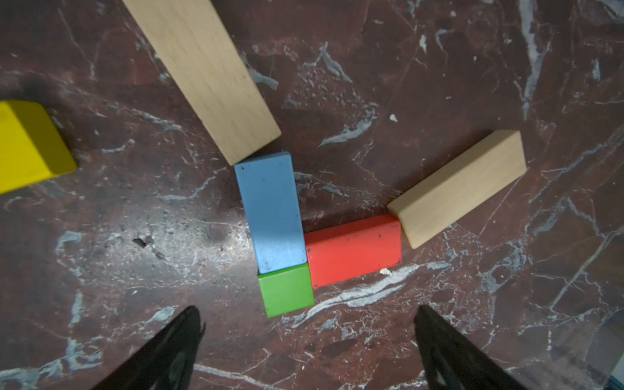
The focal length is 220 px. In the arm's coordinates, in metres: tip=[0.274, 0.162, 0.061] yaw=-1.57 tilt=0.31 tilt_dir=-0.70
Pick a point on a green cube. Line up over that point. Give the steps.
Green cube: pixel (284, 285)
Spot straight below the gripper: (296, 269)
Gap right in the picture ≈ -0.007 m
Gap up in the picture ≈ -0.009 m
Picture right, in the arm's axes = (cos(yaw), sin(yaw)) = (cos(-1.57), sin(-1.57)) = (0.001, -1.000)
Picture up, in the arm's axes = (-sin(yaw), cos(yaw)) = (1.000, 0.001)
Move = gap right × picture right + gap up × picture up = -0.007 × (0.001, -1.000) + (-0.009) × (1.000, 0.001) = (-0.009, 0.007) m
Goal = tip + move = (0.274, 0.162) + (-0.009, 0.007) = (0.265, 0.169) m
Distance to move = √((-0.009)² + 0.007²) = 0.011 m
Lined up to begin with (within 0.02 m)? 0.011 < 0.02, so yes
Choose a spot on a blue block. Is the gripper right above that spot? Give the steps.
Blue block: pixel (265, 175)
Spot straight below the gripper: (296, 269)
Gap right in the picture ≈ -0.016 m
Gap up in the picture ≈ 0.053 m
Picture right, in the arm's axes = (cos(yaw), sin(yaw)) = (cos(-1.57), sin(-1.57)) = (0.001, -1.000)
Picture up, in the arm's axes = (-sin(yaw), cos(yaw)) = (1.000, 0.001)
Move = gap right × picture right + gap up × picture up = -0.016 × (0.001, -1.000) + 0.053 × (1.000, 0.001) = (0.053, 0.016) m
Goal = tip + move = (0.274, 0.162) + (0.053, 0.016) = (0.327, 0.178) m
Distance to move = √(0.053² + 0.016²) = 0.055 m
Lined up (within 0.02 m)? 0.055 ≥ 0.02, so no
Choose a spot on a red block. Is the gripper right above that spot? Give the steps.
Red block: pixel (352, 249)
Spot straight below the gripper: (296, 269)
Gap right in the picture ≈ 0.035 m
Gap up in the picture ≈ 0.009 m
Picture right, in the arm's axes = (cos(yaw), sin(yaw)) = (cos(-1.57), sin(-1.57)) = (0.001, -1.000)
Picture up, in the arm's axes = (-sin(yaw), cos(yaw)) = (1.000, 0.001)
Move = gap right × picture right + gap up × picture up = 0.035 × (0.001, -1.000) + 0.009 × (1.000, 0.001) = (0.009, -0.035) m
Goal = tip + move = (0.274, 0.162) + (0.009, -0.035) = (0.283, 0.127) m
Distance to move = √(0.009² + (-0.035)²) = 0.036 m
Lined up (within 0.02 m)? 0.036 ≥ 0.02, so no
